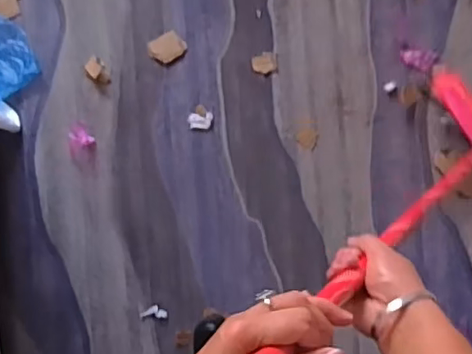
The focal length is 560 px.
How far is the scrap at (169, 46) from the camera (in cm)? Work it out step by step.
Edges: (151, 58), (183, 39)
Actual span ≈ 8.7 cm
Apparent span = √((183 − 151)² + (58 − 39)²) = 37 px
Distance from the camera = focal length × actual span / apparent span = 560 × 8.7 / 37 = 131.7 cm
